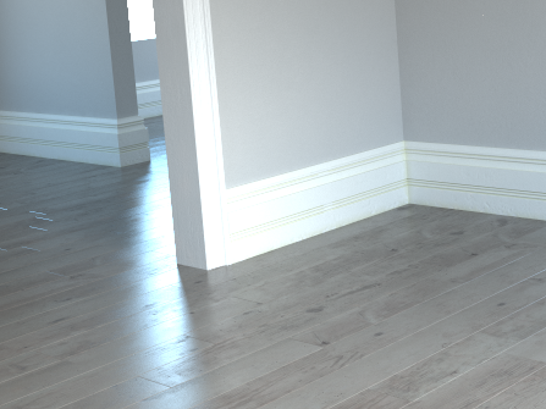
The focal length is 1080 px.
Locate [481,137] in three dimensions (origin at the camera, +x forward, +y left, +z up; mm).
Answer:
(5779, -1121, 360)

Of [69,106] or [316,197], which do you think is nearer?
[316,197]

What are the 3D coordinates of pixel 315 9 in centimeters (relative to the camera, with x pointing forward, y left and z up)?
(555, -22, 101)

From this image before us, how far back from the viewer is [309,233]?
18.5 ft

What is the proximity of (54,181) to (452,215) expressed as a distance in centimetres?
318

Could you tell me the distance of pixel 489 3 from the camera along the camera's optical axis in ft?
18.2

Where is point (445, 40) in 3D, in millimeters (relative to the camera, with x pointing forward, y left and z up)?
(5808, -935, 887)

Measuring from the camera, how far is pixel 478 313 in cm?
427

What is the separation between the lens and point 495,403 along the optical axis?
3.44m

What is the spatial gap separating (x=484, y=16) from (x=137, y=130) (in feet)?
11.0

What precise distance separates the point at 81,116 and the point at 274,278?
3.87 m

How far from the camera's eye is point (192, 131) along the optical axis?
16.6 feet

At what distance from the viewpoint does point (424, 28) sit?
5.89m

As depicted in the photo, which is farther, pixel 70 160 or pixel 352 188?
pixel 70 160

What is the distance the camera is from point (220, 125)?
5.17 metres

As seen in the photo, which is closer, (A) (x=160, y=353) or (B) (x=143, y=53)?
(A) (x=160, y=353)

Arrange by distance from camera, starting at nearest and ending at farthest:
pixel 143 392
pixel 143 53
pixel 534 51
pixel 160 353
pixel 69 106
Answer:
pixel 143 392
pixel 160 353
pixel 534 51
pixel 69 106
pixel 143 53

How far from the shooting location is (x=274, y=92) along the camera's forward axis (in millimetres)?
5397

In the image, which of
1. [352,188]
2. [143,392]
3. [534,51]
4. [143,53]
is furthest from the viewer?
[143,53]

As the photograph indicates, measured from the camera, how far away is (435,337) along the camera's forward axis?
4.05m

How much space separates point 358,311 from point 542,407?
1.15 metres

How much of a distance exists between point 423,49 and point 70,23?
3.37m

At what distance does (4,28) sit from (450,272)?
17.7ft
